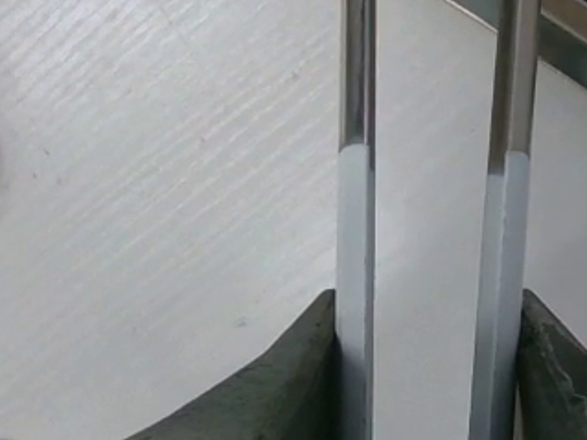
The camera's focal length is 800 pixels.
closer to camera: the point at (449, 236) or the point at (517, 347)?
Options: the point at (517, 347) | the point at (449, 236)
the point at (517, 347)
closer to camera: the point at (530, 266) or the point at (155, 398)?
Options: the point at (530, 266) | the point at (155, 398)
the point at (530, 266)
closer to camera: the point at (540, 343) or the point at (311, 172)?
Options: the point at (540, 343) | the point at (311, 172)
the point at (540, 343)
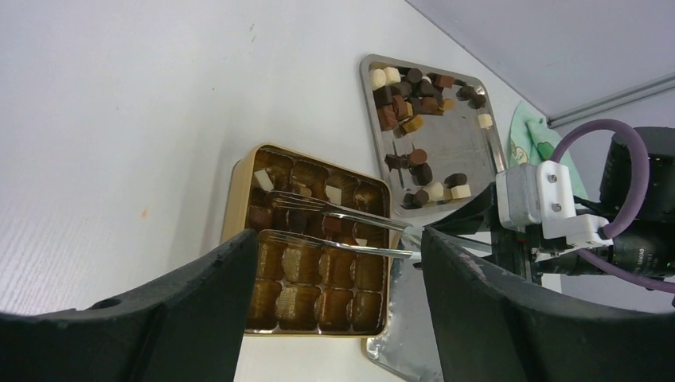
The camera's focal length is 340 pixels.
closer to camera: the point at (442, 161) or the point at (588, 264)?
Options: the point at (442, 161) | the point at (588, 264)
the point at (588, 264)
closer to camera: the point at (170, 278) or the point at (510, 366)?
Options: the point at (170, 278) | the point at (510, 366)
the point at (510, 366)
closer to camera: the point at (291, 350) or the point at (232, 365)?
Options: the point at (291, 350) | the point at (232, 365)
the point at (232, 365)
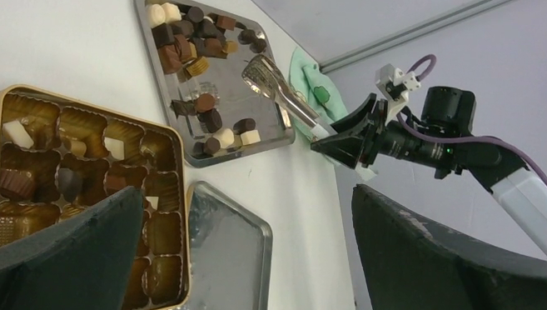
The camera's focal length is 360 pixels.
closer to camera: the point at (513, 55) or the point at (196, 211)?
Options: the point at (196, 211) | the point at (513, 55)
the point at (196, 211)
closer to camera: the point at (330, 234) or the point at (205, 103)?
Options: the point at (330, 234) | the point at (205, 103)
the point at (205, 103)
closer to camera: the point at (107, 135) or the point at (497, 212)?
Options: the point at (497, 212) | the point at (107, 135)
the point at (107, 135)
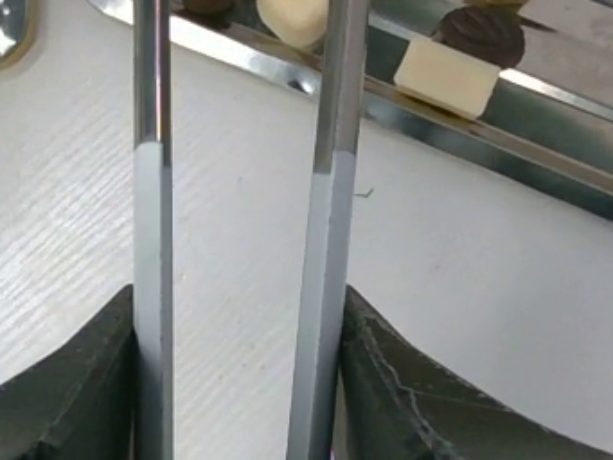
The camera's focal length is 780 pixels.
closer to camera: the point at (423, 105) or the point at (114, 360)?
Options: the point at (423, 105) | the point at (114, 360)
the point at (114, 360)
